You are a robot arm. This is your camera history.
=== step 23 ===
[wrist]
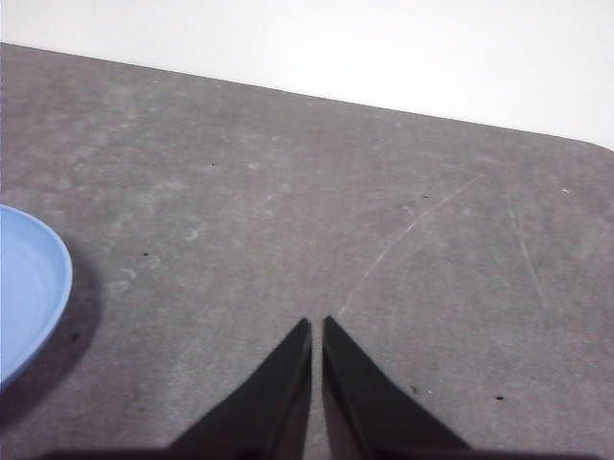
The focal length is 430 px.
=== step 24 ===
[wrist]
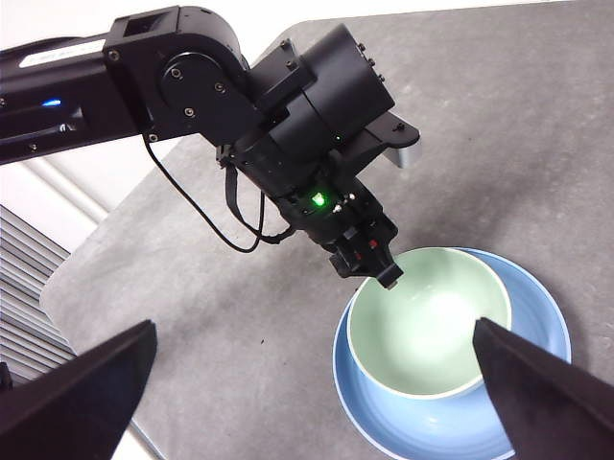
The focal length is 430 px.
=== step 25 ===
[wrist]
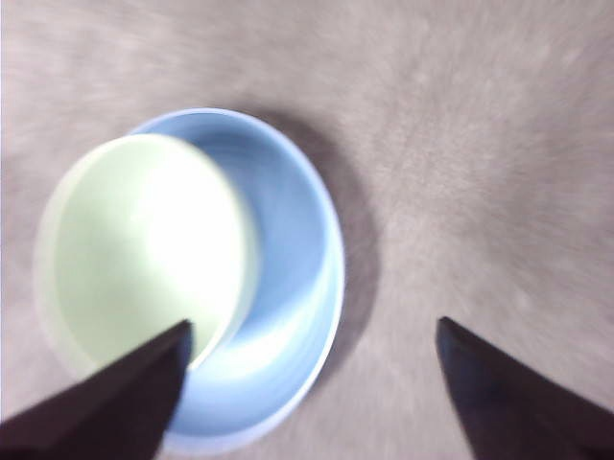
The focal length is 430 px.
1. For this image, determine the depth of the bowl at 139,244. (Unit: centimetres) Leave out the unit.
26.5
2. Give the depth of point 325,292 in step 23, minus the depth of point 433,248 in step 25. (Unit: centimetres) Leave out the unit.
9.4
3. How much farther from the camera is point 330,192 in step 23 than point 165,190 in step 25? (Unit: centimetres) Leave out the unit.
18.8
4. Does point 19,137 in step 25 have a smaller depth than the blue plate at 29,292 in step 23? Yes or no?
No
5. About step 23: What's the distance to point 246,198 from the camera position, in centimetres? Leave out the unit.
40.1
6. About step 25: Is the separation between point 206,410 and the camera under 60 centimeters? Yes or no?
Yes
